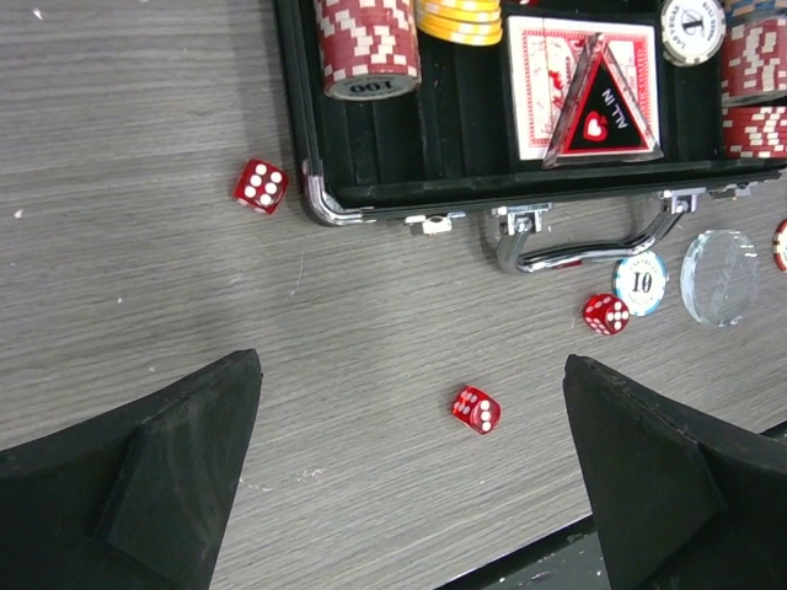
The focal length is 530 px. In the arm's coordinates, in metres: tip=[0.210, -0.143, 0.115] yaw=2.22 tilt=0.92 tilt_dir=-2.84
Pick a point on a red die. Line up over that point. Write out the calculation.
Red die: pixel (475, 408)
Where the gripper would land: (319, 331)
Offset right in the image ≈ 0.073 m
Offset up in the image ≈ -0.039 m
Image right, in the arm's axes = (cos(yaw), sin(yaw)) = (cos(2.22), sin(2.22)) = (-0.605, 0.797)
Image up, in the arm's axes = (-sin(yaw), cos(yaw)) = (-0.797, -0.605)
Move = offset right × image right + offset up × image up = 0.073 × (-0.605, 0.797) + (-0.039) × (-0.797, -0.605) = (-0.013, 0.082) m
Target = tip + move = (0.210, -0.143) + (-0.013, 0.082) = (0.197, -0.061) m
Length of the move = √((-0.013)² + 0.082²) = 0.083 m
Lined up already (within 0.02 m)? 0.083 ≥ 0.02, so no
